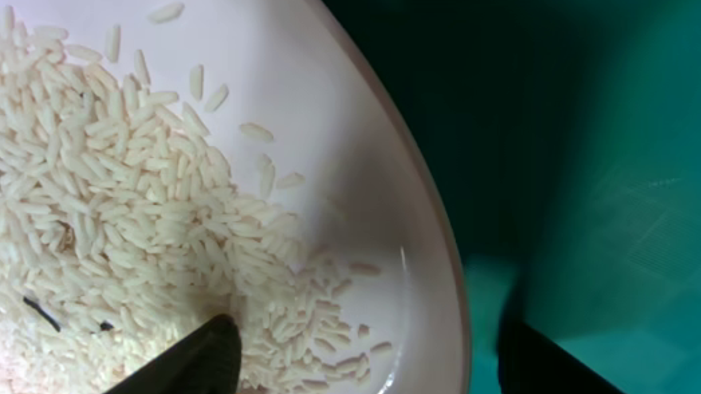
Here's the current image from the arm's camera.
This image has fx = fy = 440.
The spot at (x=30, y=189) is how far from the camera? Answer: The spot at (x=30, y=189) sits about 88 mm away.
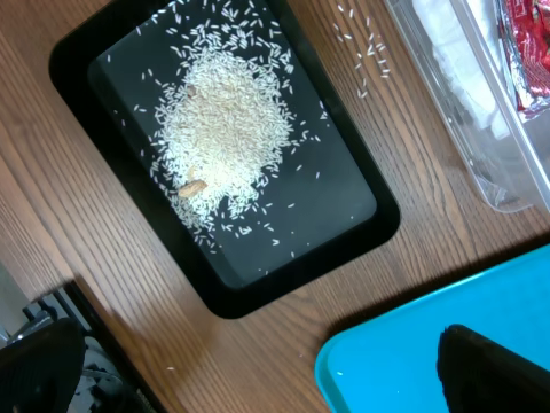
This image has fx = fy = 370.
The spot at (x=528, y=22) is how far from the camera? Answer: The spot at (x=528, y=22) sits about 268 mm away.
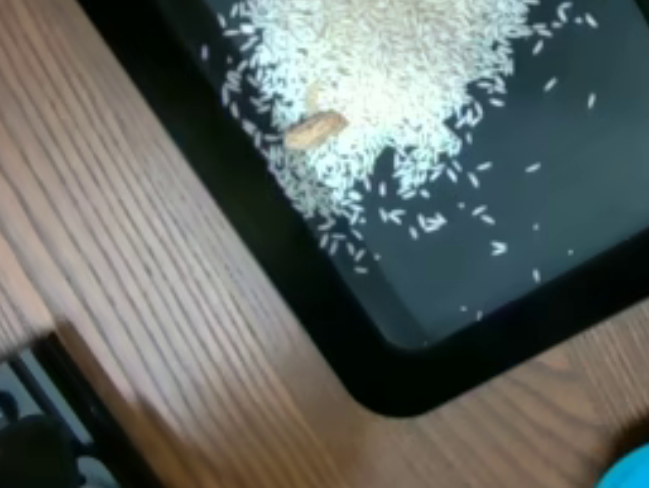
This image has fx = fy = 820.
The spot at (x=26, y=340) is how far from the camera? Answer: The spot at (x=26, y=340) sits about 418 mm away.
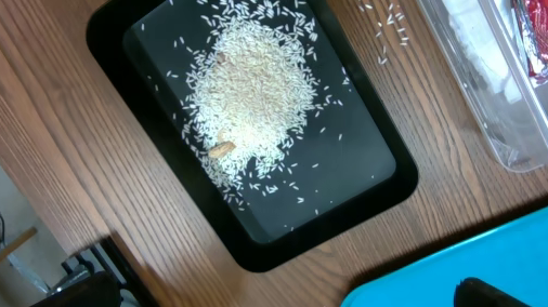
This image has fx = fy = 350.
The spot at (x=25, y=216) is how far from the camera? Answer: The spot at (x=25, y=216) sits about 1372 mm away.
